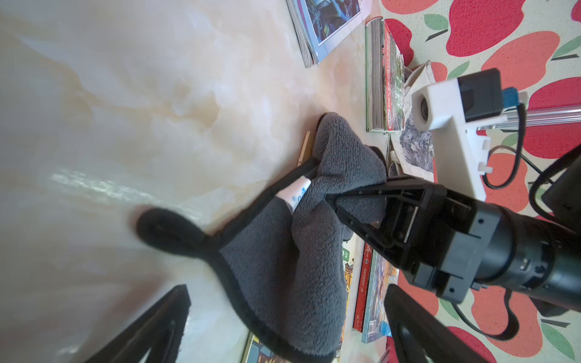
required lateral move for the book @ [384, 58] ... right
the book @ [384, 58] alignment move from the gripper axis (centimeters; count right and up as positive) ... (17.1, 10.3)
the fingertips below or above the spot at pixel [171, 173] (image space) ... below
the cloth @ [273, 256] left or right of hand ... left
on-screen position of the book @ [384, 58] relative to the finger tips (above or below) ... above
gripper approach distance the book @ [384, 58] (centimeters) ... 34.3
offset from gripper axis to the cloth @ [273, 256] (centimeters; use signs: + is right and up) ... (-1.0, -3.2)
